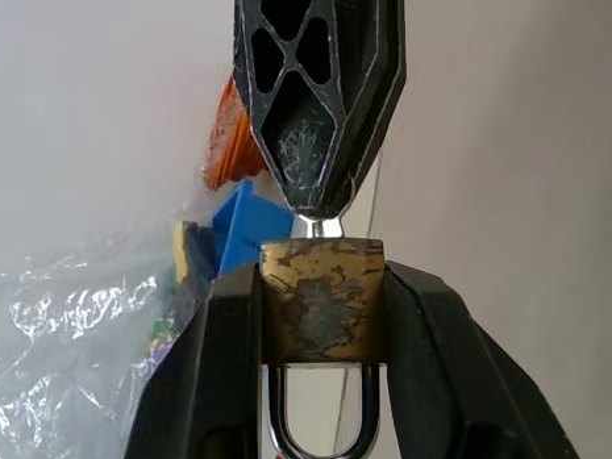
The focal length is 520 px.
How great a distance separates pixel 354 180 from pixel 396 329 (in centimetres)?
3.1

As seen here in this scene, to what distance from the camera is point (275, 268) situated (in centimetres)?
9.2

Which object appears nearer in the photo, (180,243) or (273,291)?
(273,291)

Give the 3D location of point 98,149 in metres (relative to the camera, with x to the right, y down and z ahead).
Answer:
(-0.262, -0.102, 0.645)

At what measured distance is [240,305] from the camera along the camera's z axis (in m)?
0.078

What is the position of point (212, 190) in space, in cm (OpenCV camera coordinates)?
(-10.0, -4.2, 55.6)

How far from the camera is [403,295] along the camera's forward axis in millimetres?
85

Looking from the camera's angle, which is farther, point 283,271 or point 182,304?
point 182,304

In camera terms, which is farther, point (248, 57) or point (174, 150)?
point (174, 150)

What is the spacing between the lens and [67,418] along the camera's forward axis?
474mm

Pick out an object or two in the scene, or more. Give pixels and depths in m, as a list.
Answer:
- silvery key (316, 221): 0.106 m
- tarnished brass padlock (319, 320): 0.090 m

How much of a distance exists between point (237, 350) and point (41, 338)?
20.03 inches

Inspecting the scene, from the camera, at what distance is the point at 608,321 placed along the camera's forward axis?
161 millimetres

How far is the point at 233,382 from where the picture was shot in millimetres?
63

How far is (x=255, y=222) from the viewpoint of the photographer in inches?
18.87

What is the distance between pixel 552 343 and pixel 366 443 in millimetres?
113

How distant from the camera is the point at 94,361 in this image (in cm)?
49.0

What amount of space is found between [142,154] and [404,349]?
643mm
